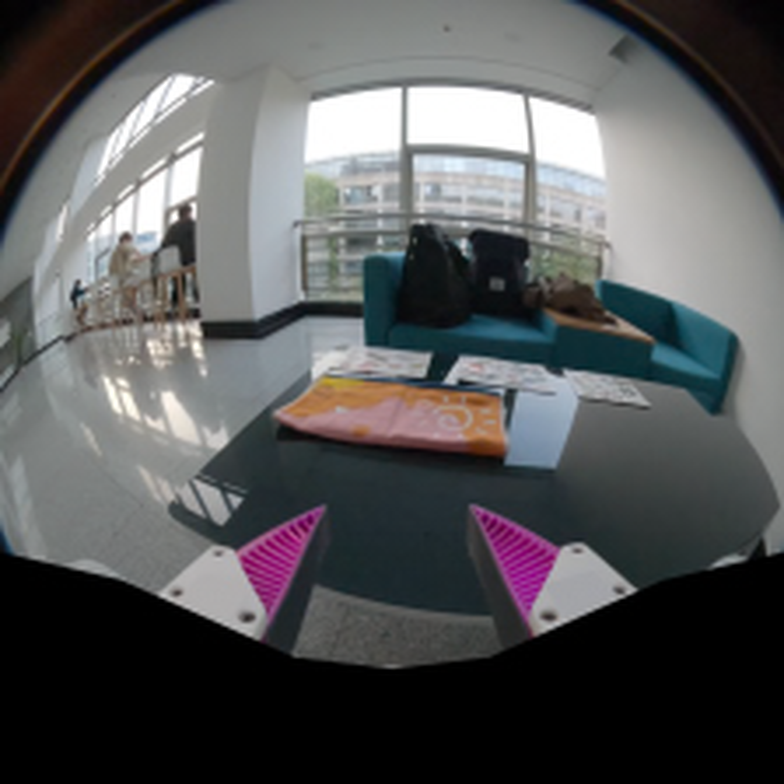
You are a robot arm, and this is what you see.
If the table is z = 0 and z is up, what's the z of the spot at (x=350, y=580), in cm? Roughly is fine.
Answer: ~0 cm
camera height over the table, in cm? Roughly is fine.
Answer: ~26 cm
